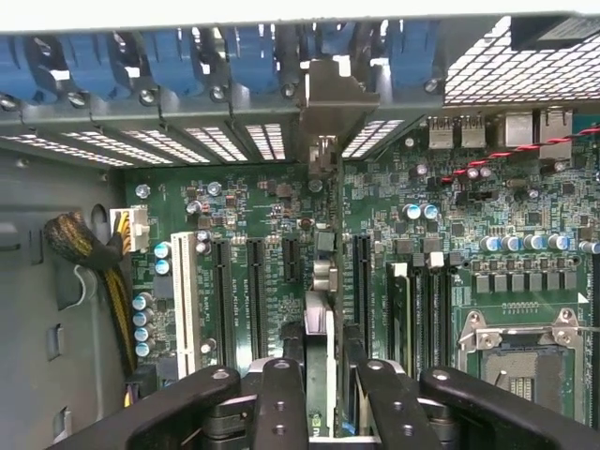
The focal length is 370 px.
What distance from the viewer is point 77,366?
0.175m

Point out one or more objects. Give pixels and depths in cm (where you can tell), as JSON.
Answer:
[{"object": "empty CPU socket", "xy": [525, 352], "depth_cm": 21.9}, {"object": "gpu", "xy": [319, 320]}]

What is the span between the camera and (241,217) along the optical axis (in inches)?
8.51

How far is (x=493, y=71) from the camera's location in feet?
0.441

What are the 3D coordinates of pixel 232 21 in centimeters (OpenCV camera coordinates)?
(-1.2, -3.7, 6.5)

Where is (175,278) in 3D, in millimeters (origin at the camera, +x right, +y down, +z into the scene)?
(-68, 27, 204)

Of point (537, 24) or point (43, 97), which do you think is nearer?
point (537, 24)

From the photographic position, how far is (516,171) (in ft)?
0.707

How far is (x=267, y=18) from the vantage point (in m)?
0.065

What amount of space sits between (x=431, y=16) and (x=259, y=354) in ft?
0.642

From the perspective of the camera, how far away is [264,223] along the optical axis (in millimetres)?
216

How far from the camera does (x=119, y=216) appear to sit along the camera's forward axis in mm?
191

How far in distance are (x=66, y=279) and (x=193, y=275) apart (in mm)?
63

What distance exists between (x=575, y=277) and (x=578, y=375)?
0.060m

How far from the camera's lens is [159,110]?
0.106 metres

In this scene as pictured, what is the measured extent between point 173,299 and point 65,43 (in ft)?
0.509

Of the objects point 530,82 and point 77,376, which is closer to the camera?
point 530,82
